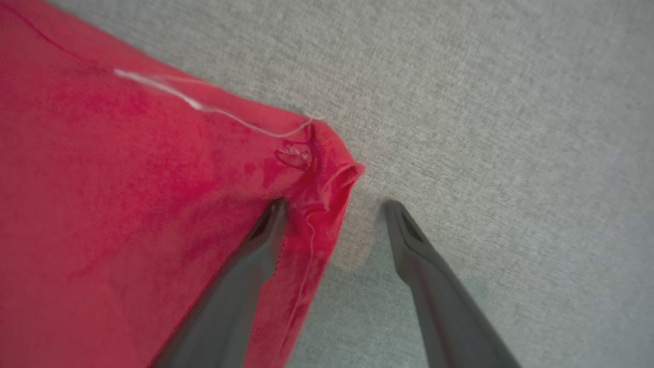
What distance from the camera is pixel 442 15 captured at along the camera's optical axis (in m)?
0.095

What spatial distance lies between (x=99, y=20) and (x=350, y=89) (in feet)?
0.287

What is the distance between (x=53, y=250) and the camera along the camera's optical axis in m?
0.085

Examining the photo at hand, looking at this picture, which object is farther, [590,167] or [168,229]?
[590,167]

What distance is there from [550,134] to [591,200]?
0.042 meters

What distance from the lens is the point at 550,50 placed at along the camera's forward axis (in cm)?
10.3

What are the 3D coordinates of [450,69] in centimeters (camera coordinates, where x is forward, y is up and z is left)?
(9.7, 4.4, -4.9)

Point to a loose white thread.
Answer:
(193, 103)

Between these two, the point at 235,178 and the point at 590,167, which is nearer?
the point at 235,178

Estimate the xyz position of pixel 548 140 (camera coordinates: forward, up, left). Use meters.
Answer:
(0.107, 0.018, -0.097)

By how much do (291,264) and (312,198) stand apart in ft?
0.094

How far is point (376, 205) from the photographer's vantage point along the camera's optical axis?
0.099 metres

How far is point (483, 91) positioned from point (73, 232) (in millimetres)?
163

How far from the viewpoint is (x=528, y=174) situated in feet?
0.351

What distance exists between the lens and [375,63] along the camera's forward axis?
9.3 centimetres

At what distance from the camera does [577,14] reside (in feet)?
0.342

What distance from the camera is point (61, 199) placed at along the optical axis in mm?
83
